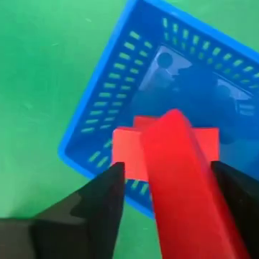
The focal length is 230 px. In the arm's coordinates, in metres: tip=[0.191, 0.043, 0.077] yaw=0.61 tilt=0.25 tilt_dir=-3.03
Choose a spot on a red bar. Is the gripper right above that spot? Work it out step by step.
Red bar: pixel (182, 194)
Spot straight below the gripper: (166, 170)
Offset right in the image ≈ 0.009 m
Offset up in the image ≈ 0.004 m
Image right, in the arm's axes = (cos(yaw), sin(yaw)) = (cos(0.61), sin(0.61)) = (0.820, 0.573)
Image up, in the arm's axes = (-sin(yaw), cos(yaw)) = (-0.573, 0.820)
Move = offset right · image right + offset up · image up = 0.009 · (0.820, 0.573) + 0.004 · (-0.573, 0.820) = (0.005, 0.008) m
Goal = tip + move = (0.191, 0.043) + (0.005, 0.008) = (0.196, 0.051) m
Distance to move = √(0.005² + 0.008²) = 0.009 m
Lined up (within 0.02 m)? 0.009 < 0.02, so yes
